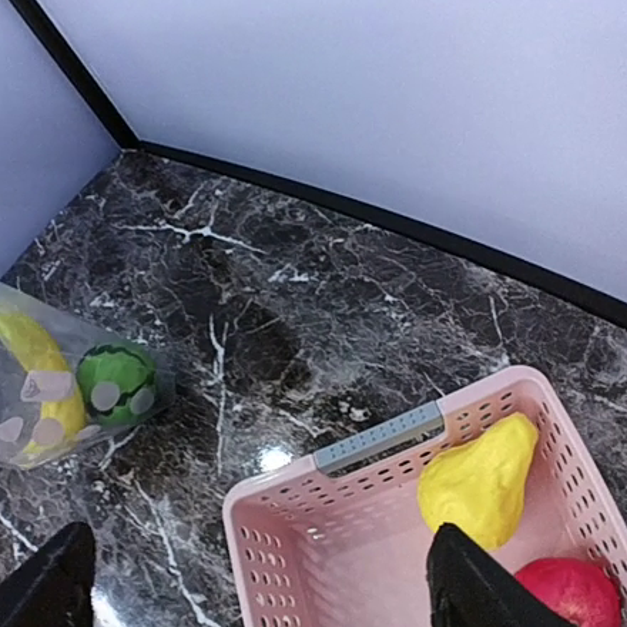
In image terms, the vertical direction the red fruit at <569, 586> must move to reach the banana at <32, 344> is up.
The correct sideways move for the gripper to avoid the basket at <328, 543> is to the left.
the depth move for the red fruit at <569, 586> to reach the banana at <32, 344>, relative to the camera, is farther
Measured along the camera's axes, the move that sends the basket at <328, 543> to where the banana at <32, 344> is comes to 9in left, 6in up and 1in forward.
